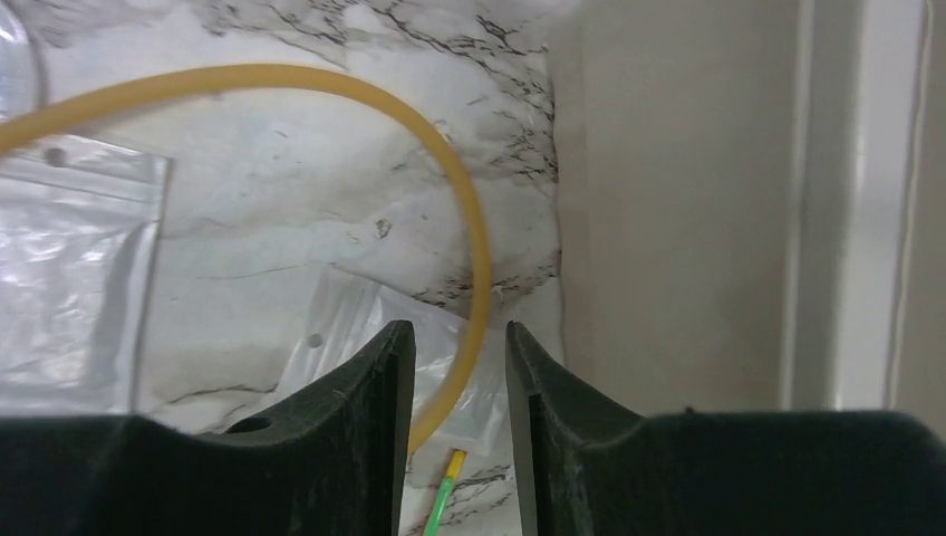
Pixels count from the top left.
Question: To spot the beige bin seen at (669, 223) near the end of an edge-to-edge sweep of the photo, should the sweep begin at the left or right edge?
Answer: Left.

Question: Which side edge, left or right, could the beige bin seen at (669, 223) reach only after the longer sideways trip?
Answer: Left.

